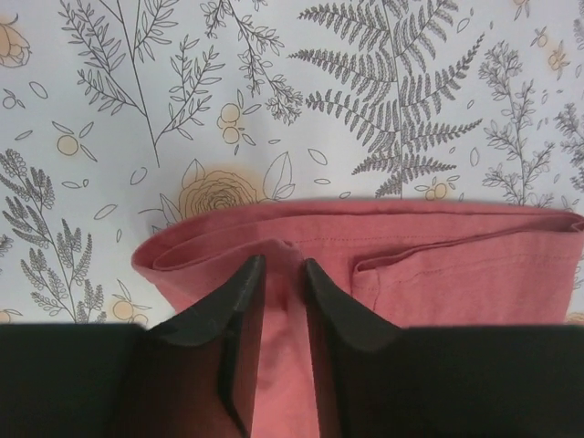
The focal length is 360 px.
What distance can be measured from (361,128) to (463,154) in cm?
6.3

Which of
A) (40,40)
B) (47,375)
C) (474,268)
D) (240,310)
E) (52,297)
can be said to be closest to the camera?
(47,375)

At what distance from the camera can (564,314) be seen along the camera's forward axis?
0.758 feet

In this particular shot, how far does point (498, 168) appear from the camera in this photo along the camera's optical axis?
207 millimetres

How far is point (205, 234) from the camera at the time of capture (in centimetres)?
18.2

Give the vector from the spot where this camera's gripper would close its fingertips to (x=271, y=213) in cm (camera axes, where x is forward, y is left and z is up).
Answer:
(4.0, 0.6, 2.2)

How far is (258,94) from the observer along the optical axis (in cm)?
17.3

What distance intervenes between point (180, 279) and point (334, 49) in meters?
0.134

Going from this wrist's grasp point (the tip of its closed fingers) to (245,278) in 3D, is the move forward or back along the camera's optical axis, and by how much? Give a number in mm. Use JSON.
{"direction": "back", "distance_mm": 35}

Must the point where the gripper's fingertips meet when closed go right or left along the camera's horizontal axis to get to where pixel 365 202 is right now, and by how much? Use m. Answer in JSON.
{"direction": "right", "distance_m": 0.045}

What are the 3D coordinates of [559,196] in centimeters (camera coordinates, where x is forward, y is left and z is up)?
(22.0, -17.1, 1.6)

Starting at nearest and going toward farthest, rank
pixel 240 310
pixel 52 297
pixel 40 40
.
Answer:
1. pixel 240 310
2. pixel 40 40
3. pixel 52 297

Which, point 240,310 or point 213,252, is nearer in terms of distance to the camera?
point 240,310

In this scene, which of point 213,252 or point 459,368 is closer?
point 459,368

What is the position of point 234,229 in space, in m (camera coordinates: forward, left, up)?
(0.184, 0.026, -0.004)

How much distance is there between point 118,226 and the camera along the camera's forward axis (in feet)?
0.591

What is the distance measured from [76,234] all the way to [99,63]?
0.271 ft

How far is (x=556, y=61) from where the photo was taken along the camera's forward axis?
195 millimetres

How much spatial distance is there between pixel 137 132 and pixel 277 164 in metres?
0.069

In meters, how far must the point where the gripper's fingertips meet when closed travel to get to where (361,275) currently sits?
0.067

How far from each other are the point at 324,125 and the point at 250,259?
0.085 m

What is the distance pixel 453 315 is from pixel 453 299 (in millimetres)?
12

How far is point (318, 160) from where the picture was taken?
0.188m

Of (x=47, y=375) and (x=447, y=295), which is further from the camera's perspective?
(x=447, y=295)

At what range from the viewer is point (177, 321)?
0.264 feet

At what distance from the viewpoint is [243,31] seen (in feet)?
0.540

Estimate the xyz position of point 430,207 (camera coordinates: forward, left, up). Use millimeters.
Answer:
(204, -83, 8)
